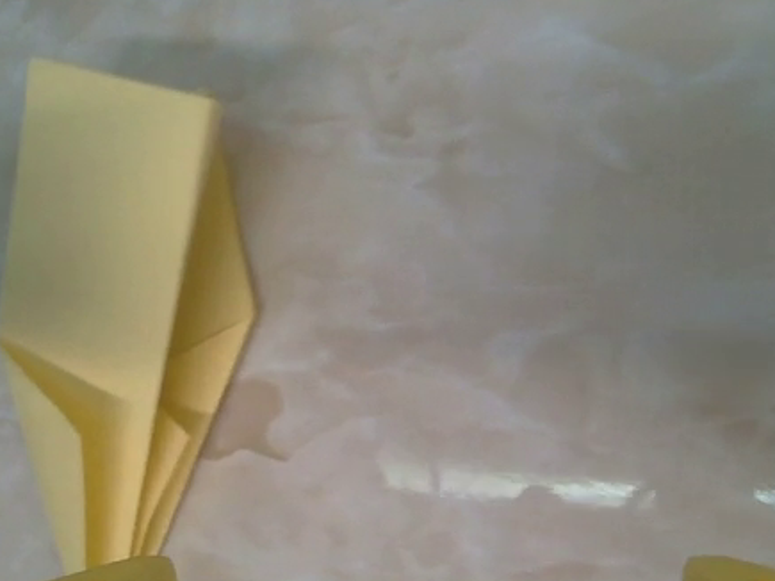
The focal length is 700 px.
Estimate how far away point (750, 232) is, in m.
0.19
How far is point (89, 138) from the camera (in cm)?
19.8
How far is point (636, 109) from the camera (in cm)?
20.3
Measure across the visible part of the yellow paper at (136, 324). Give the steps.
True span: about 7.8 cm
Opposite edges: (0, 309), (245, 337)
Span in the image = sqrt((245 - 0)^2 + (337 - 309)^2) = 247 px
